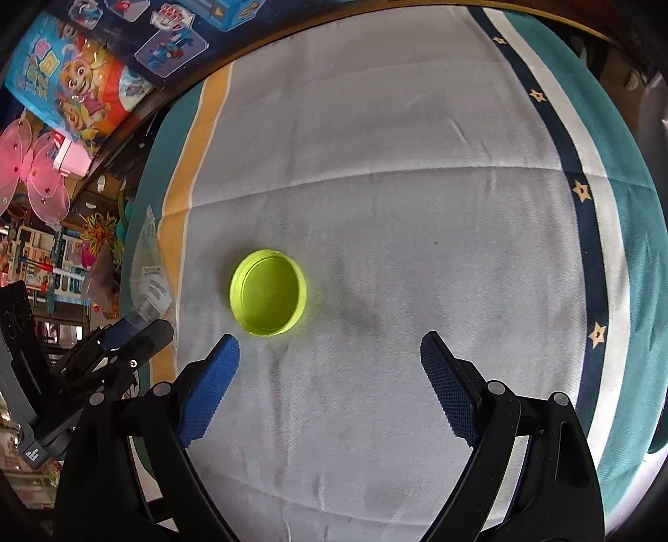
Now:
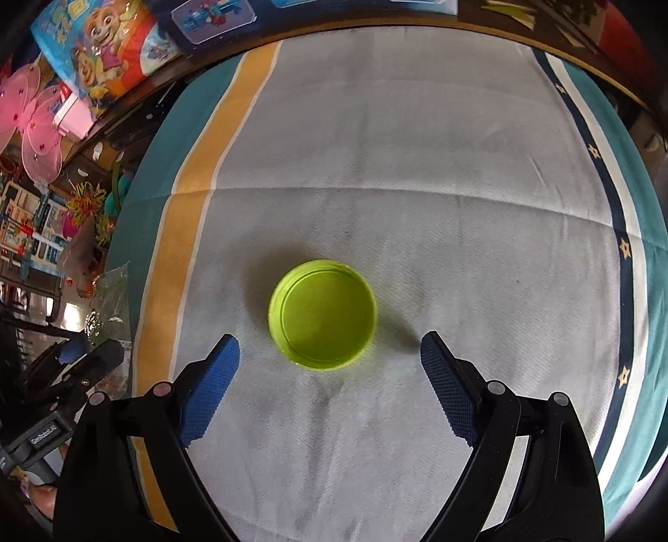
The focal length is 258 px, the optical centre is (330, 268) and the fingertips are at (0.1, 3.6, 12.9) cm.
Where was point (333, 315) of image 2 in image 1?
[275, 292]
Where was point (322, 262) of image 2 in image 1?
[263, 252]
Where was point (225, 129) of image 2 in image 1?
[196, 153]
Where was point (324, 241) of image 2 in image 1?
[266, 234]
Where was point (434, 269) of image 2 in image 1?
[351, 243]
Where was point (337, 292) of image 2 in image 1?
[276, 273]
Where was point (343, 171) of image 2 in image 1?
[278, 174]
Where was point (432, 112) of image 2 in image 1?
[353, 101]
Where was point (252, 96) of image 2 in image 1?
[214, 119]
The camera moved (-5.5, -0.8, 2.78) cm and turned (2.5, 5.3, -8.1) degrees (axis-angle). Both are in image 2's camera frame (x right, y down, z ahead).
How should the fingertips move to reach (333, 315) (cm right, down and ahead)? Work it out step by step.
Match in image 1: (275, 292)
Lens distortion: small
With the camera's turn undone = (275, 292) rotated by (-2.5, -5.3, 8.1) degrees = (245, 294)
Parallax in x = 245 - 333 = -88 px
Pixels from centre = 245 - 330 = -85 px
Depth = (focal length · move right - pixels from centre · move ahead) / parallax = (258 · (-5.5) - (-85) · 2.78) / (-88) = (-1419 - (-236.3)) / (-88) = -1182.7 / (-88) = 13.4 cm
Right of the camera = (x - centre x) · depth / focal length = (333 - 330) · 13.4 / 258 = 0.2 cm
Down from the camera = (y - centre y) · depth / focal length = (315 - 268) · 13.4 / 258 = 2.4 cm
Offset = (right, down, depth) - fingertips = (0.2, 2.4, 13.4) - (0.1, 3.6, 12.9) = (0.1, -1.2, 0.5) cm
Would the fingertips close on that exact spot? maybe
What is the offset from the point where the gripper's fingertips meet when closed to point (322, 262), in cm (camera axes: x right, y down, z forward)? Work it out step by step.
Match in image 1: (263, 252)
Lens distortion: small
With the camera's turn undone = (263, 252) rotated by (-2.5, -5.3, 8.1) degrees = (239, 252)
Parallax in x = 239 - 322 = -83 px
Pixels from centre = 239 - 330 = -91 px
Depth = (focal length · move right - pixels from centre · move ahead) / parallax = (258 · (-5.5) - (-91) · 2.78) / (-83) = (-1419 - (-252.98)) / (-83) = -1166.02 / (-83) = 14.0 cm
Right of the camera = (x - centre x) · depth / focal length = (322 - 330) · 14.0 / 258 = -0.4 cm
Down from the camera = (y - centre y) · depth / focal length = (262 - 268) · 14.0 / 258 = -0.3 cm
Offset = (right, down, depth) - fingertips = (-0.4, -0.3, 14.0) - (0.1, 3.6, 12.9) = (-0.5, -3.9, 1.1) cm
Would the fingertips close on that exact spot? no
